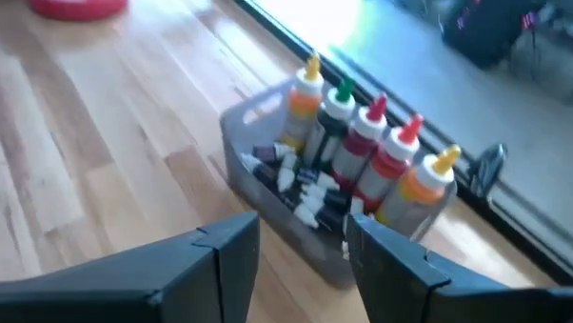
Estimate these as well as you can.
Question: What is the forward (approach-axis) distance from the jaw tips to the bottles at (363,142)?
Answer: ~18.9 cm.

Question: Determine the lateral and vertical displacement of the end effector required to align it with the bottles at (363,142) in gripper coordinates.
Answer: Right by 7.0 cm; down by 2.3 cm.

